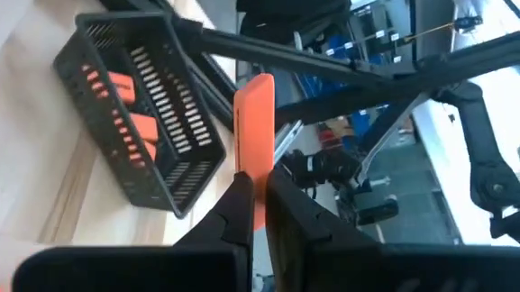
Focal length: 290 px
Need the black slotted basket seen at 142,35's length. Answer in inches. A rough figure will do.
6
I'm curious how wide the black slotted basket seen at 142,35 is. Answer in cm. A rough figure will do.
10
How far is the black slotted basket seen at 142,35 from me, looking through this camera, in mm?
264
